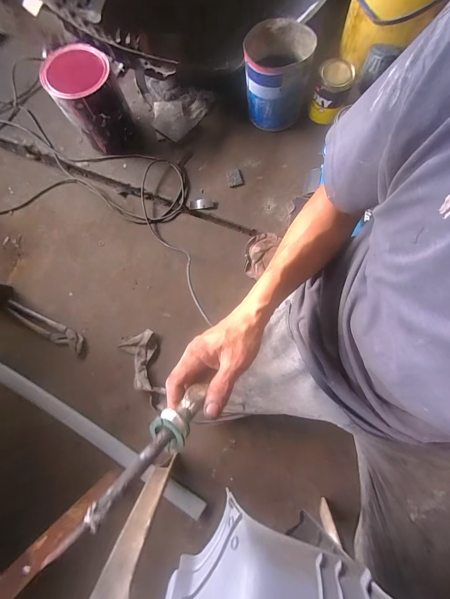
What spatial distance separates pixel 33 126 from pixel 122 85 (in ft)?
0.968

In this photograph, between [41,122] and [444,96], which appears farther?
[41,122]

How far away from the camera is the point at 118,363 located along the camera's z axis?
718mm

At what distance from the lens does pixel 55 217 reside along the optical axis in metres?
0.775

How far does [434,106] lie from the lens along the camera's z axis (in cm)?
16.0

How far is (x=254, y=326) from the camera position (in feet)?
1.024

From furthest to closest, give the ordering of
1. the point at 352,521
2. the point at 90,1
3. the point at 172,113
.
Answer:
the point at 90,1
the point at 172,113
the point at 352,521

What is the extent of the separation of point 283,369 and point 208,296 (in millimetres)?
318

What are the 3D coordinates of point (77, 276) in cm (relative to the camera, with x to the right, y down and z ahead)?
(-40.1, -7.1, 75.9)

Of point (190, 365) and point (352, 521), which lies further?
point (352, 521)

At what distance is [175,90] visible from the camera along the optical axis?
0.752 meters

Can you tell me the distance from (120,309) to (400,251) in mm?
670

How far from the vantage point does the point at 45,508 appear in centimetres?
68.7

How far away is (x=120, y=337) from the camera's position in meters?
0.727

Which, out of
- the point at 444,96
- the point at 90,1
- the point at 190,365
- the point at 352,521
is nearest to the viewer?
the point at 444,96

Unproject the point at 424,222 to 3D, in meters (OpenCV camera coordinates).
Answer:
(0.156, -0.061, 0.199)

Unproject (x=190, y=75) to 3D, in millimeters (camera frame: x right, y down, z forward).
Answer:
(-101, -663, 738)

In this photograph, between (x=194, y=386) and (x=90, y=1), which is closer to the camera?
(x=194, y=386)

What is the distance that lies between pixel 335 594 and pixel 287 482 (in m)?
0.415

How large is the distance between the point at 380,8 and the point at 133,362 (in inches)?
42.44

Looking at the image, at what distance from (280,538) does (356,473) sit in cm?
46.4

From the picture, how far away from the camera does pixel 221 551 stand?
317 mm

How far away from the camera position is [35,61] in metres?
0.765
